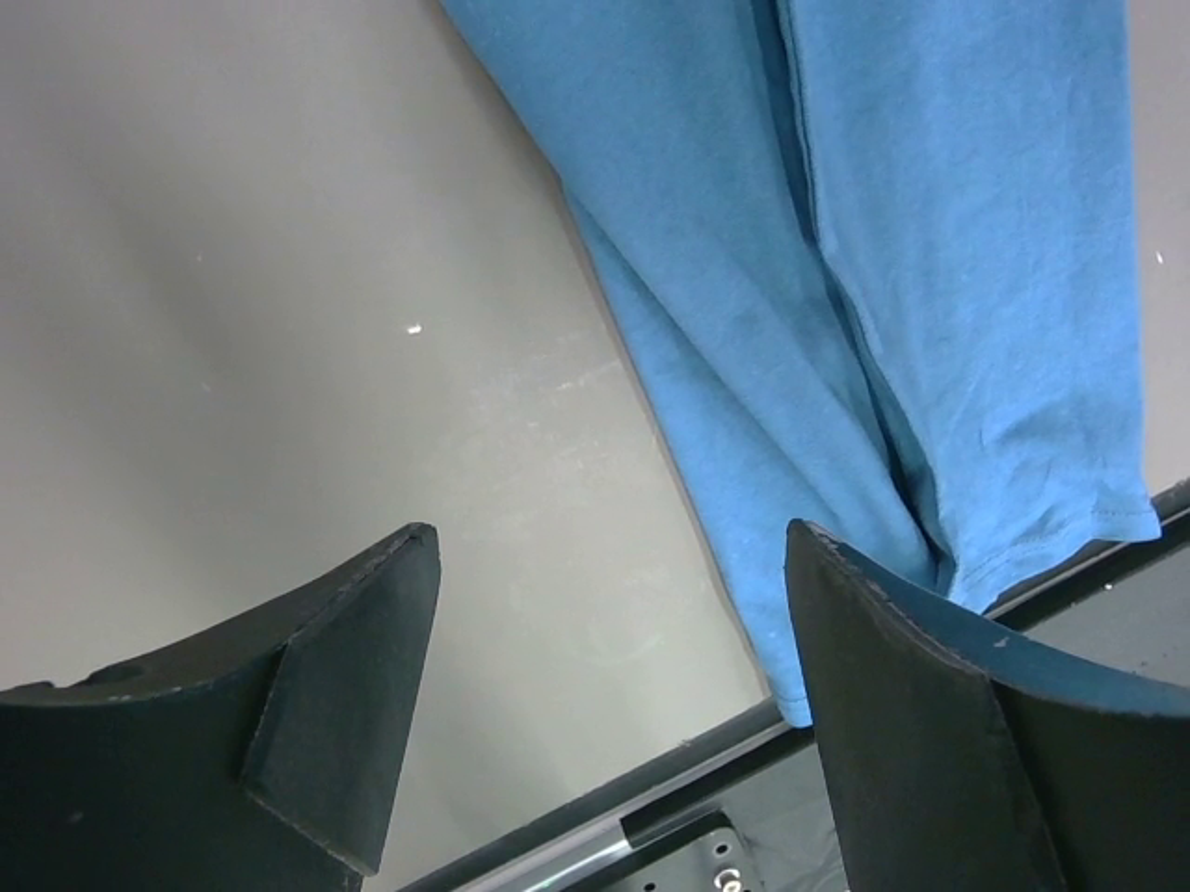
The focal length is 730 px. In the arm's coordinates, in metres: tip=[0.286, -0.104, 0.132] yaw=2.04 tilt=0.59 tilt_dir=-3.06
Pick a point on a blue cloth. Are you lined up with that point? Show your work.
Blue cloth: pixel (852, 209)
Spot straight below the gripper: (532, 395)
Gap right in the image ≈ 0.115 m
Gap up in the image ≈ 0.062 m
Image right, in the arm's axes = (cos(yaw), sin(yaw)) = (cos(2.04), sin(2.04)) = (-0.452, 0.892)
Image up, in the arm's axes = (-sin(yaw), cos(yaw)) = (-0.892, -0.452)
Move = gap right · image right + gap up · image up = 0.115 · (-0.452, 0.892) + 0.062 · (-0.892, -0.452) = (-0.107, 0.075) m
Goal = tip + move = (0.286, -0.104) + (-0.107, 0.075) = (0.179, -0.029) m
Length of the move = √((-0.107)² + 0.075²) = 0.131 m
Lined up (within 0.02 m)? 0.131 ≥ 0.02, so no
